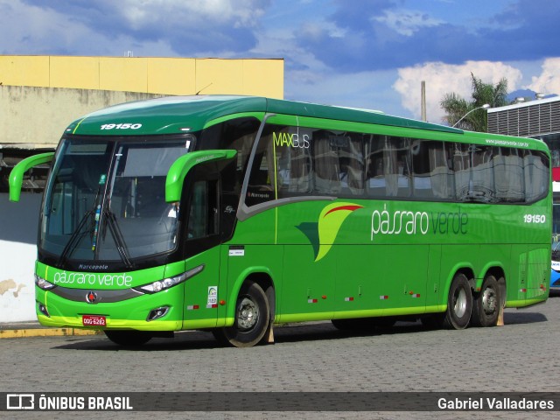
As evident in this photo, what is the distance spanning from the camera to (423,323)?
23531 millimetres

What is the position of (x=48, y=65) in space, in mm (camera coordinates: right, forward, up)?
(-8478, 40438, 5305)

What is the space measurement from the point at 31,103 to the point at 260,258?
36.6ft

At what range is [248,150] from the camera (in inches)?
654

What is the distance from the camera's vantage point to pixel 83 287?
15.5m

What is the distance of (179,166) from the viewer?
14.8 m

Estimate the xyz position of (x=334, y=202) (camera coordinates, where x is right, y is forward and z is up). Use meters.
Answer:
(0.92, 18.52, 0.12)

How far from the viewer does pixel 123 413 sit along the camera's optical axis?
9391 millimetres

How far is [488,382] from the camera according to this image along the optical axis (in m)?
11.9

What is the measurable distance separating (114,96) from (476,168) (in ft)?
31.7

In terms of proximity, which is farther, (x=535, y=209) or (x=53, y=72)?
(x=53, y=72)

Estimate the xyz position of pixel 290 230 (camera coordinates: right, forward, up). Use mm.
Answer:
(174, 17562, -327)

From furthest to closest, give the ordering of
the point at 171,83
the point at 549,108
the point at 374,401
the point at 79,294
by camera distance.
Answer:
the point at 549,108
the point at 171,83
the point at 79,294
the point at 374,401

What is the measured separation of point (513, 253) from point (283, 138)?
27.7 feet

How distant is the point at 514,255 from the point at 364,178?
20.2 ft

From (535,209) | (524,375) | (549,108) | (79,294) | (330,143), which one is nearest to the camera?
(524,375)

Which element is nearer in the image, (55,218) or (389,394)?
(389,394)

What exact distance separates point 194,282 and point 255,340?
1814 mm

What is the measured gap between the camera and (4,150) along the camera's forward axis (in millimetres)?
21375

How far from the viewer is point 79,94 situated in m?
26.9

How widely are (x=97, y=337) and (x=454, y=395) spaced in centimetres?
1124

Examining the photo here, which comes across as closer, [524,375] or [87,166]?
[524,375]

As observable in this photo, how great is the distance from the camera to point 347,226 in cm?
1891
